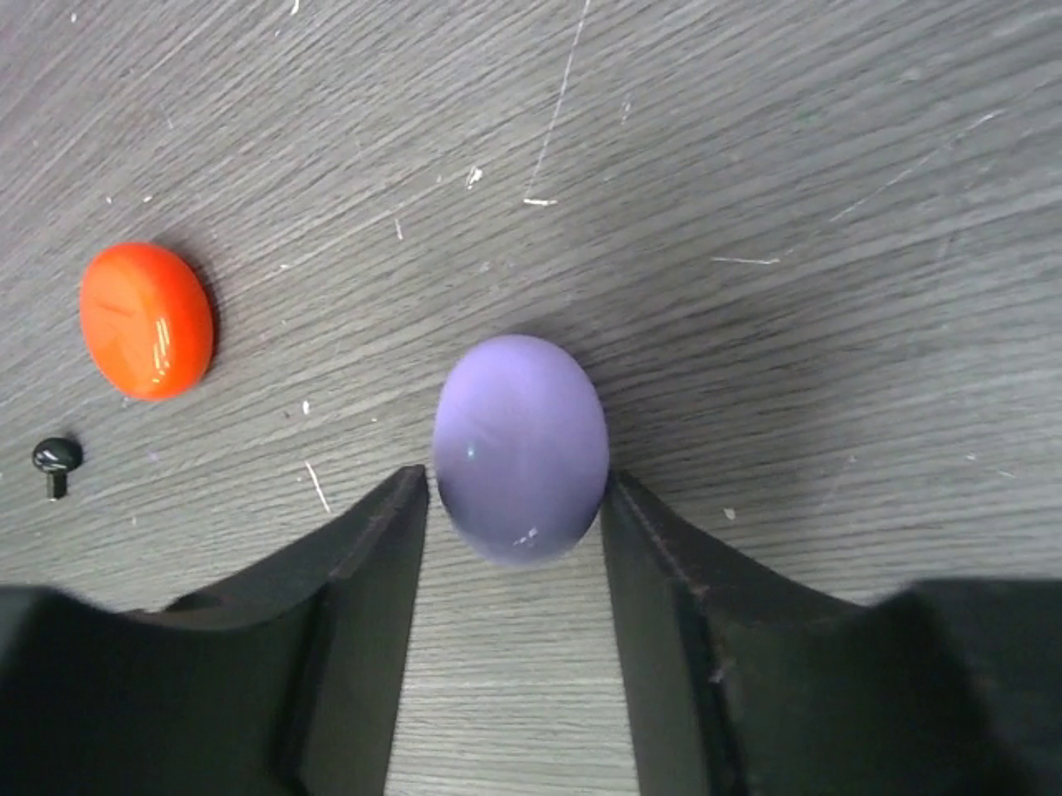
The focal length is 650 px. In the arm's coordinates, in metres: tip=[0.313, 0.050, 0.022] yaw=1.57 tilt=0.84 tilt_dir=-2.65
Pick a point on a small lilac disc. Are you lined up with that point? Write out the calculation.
Small lilac disc: pixel (521, 435)
Spot straight below the gripper: (512, 483)
Error right in the image ≈ 0.012 m
Error up in the image ≈ 0.016 m
Image right, in the arm's axes = (cos(yaw), sin(yaw)) = (cos(1.57), sin(1.57)) = (0.001, 1.000)
Image up, in the arm's axes = (-sin(yaw), cos(yaw)) = (-1.000, 0.001)
Move = error right * image right + error up * image up = 0.012 * (0.001, 1.000) + 0.016 * (-1.000, 0.001) = (-0.016, 0.012) m
Goal = tip + move = (0.313, 0.050) + (-0.016, 0.012) = (0.297, 0.062) m
Length of the move = sqrt((-0.016)^2 + 0.012^2) = 0.02000 m
Lined up (within 0.02 m)? 0.02000 >= 0.02, so no
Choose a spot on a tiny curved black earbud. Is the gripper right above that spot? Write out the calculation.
Tiny curved black earbud: pixel (57, 456)
Spot straight below the gripper: (512, 483)
Error right in the image ≈ -0.208 m
Error up in the image ≈ -0.017 m (as if seen from straight overhead; perspective puts the point's pixel above the landing spot)
Image right, in the arm's axes = (cos(yaw), sin(yaw)) = (cos(1.57), sin(1.57)) = (0.001, 1.000)
Image up, in the arm's axes = (-sin(yaw), cos(yaw)) = (-1.000, 0.001)
Move = error right * image right + error up * image up = -0.208 * (0.001, 1.000) + (-0.017) * (-1.000, 0.001) = (0.017, -0.208) m
Goal = tip + move = (0.313, 0.050) + (0.017, -0.208) = (0.330, -0.158) m
Length of the move = sqrt(0.017^2 + (-0.208)^2) = 0.209 m
Lined up (within 0.02 m)? 0.209 >= 0.02, so no
